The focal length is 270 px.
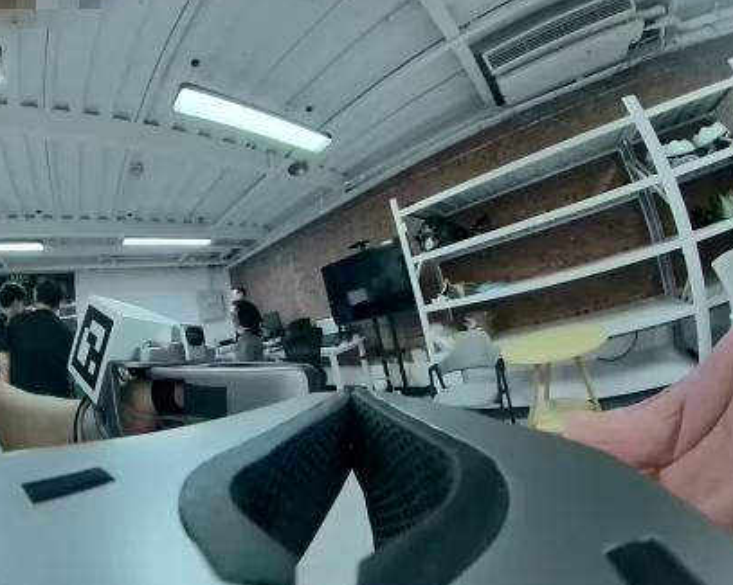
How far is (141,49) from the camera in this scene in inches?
36.43

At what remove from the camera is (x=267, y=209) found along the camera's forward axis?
150.63 inches

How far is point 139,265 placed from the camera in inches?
154.47

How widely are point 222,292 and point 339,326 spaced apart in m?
3.412

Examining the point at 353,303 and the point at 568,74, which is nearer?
the point at 568,74

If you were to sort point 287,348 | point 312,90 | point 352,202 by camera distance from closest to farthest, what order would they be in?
1. point 312,90
2. point 287,348
3. point 352,202

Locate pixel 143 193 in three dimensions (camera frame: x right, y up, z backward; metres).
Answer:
(-2.539, 1.068, -2.420)

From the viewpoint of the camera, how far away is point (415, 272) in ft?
7.431

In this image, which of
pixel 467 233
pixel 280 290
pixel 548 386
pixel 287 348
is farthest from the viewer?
pixel 280 290

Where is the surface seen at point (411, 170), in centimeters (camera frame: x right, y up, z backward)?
(50.9, 134.8, -281.1)

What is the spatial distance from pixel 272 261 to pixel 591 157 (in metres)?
4.465

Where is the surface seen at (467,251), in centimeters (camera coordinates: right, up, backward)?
(95.7, 38.0, -248.0)

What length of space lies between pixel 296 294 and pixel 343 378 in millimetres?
1473

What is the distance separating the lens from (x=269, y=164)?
243.7cm

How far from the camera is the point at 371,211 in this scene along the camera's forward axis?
3182 millimetres

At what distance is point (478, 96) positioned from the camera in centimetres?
219.9

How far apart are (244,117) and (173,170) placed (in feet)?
4.728

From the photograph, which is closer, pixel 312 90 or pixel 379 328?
pixel 312 90

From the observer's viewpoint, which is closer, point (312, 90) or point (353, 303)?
point (312, 90)

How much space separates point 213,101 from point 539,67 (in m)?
2.342

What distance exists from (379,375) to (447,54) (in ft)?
10.828

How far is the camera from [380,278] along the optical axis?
8.850ft

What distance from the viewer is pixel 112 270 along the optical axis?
12.285 feet
